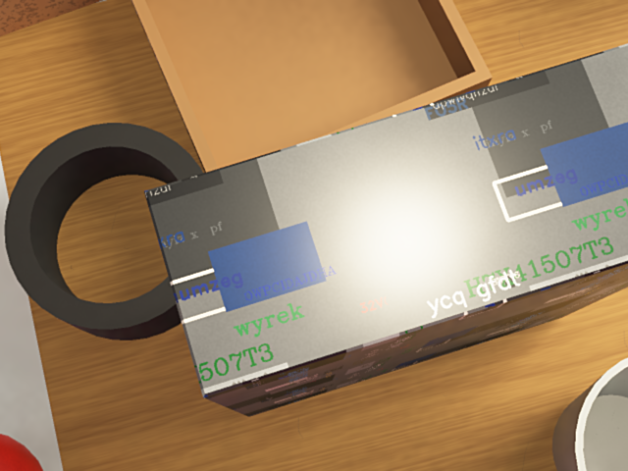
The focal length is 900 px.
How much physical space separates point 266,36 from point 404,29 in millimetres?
75

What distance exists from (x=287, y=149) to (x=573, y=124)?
81 millimetres

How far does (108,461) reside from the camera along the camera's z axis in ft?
1.450

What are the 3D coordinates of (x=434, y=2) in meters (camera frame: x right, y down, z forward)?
(0.063, -0.122, 0.472)

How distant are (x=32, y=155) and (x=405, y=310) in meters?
0.298

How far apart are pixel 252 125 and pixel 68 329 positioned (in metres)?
0.144

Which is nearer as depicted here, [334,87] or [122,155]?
[122,155]

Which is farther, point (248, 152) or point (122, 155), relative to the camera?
point (248, 152)

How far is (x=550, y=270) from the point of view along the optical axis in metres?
0.247

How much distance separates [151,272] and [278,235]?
0.751 ft

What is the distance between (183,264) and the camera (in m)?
0.246

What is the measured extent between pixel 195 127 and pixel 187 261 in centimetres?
21.2

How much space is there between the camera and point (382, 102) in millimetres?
482

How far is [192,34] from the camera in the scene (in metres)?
0.490

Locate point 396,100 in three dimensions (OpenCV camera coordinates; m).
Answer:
(0.044, -0.072, 0.483)

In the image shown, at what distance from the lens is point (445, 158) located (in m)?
0.253

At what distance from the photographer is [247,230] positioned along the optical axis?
0.813 ft

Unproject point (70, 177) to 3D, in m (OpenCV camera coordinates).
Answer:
(-0.122, -0.029, 0.444)

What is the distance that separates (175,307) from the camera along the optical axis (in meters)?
0.417

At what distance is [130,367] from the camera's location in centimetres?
45.2
